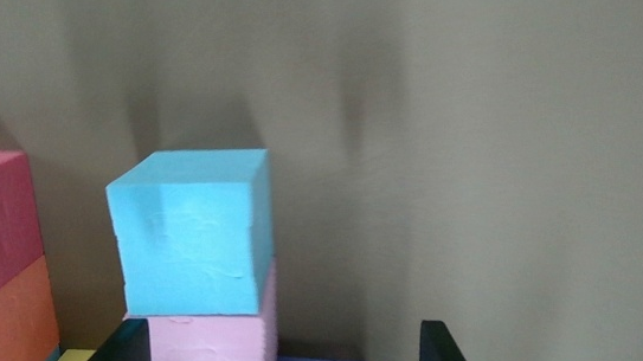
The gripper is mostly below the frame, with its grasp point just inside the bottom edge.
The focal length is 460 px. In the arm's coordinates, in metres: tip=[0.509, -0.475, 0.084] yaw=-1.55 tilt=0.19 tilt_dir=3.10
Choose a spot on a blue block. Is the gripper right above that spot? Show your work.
Blue block: pixel (192, 231)
Spot straight below the gripper: (296, 239)
Offset right in the image ≈ -0.039 m
Offset up in the image ≈ 0.031 m
Image right, in the arm's axes = (cos(yaw), sin(yaw)) = (cos(-1.55), sin(-1.55)) = (0.021, -1.000)
Image up, in the arm's axes = (-sin(yaw), cos(yaw)) = (1.000, 0.021)
Move = offset right × image right + offset up × image up = -0.039 × (0.021, -1.000) + 0.031 × (1.000, 0.021) = (0.030, 0.040) m
New position = tip + move = (0.509, -0.475) + (0.030, 0.040) = (0.539, -0.435) m
Distance to move = √(0.030² + 0.040²) = 0.050 m
Lined up (within 0.02 m)? 0.050 ≥ 0.02, so no
